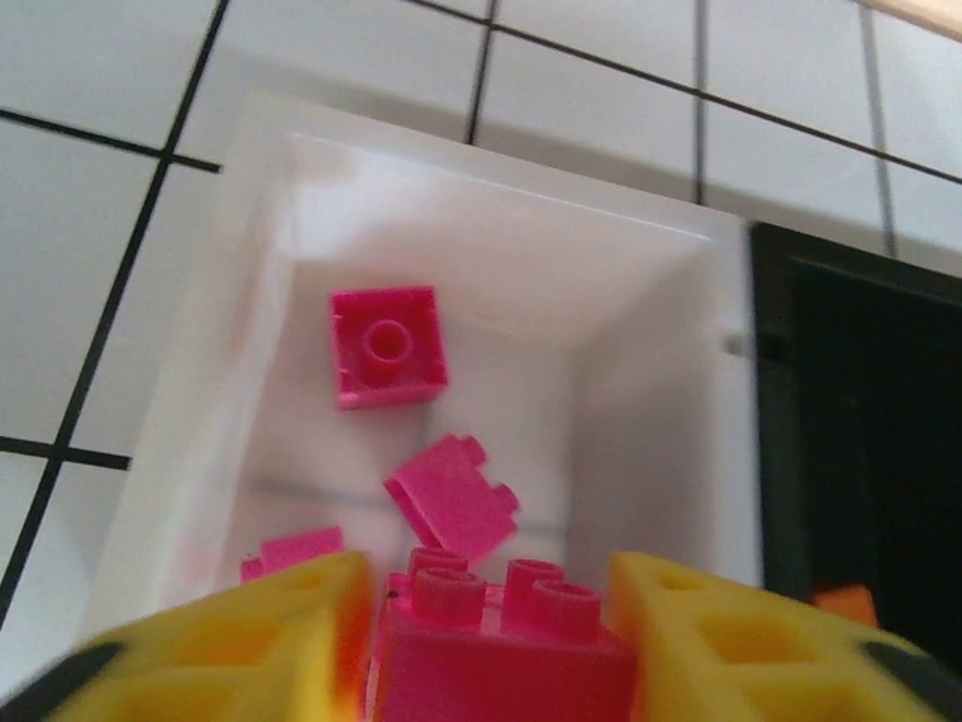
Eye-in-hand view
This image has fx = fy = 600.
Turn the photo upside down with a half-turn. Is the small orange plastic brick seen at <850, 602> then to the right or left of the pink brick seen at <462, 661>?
left
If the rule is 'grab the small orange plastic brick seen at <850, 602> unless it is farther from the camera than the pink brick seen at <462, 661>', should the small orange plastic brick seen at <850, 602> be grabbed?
no
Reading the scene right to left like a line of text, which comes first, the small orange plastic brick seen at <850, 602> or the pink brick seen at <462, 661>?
the small orange plastic brick
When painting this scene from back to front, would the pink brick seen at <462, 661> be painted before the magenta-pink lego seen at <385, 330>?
no
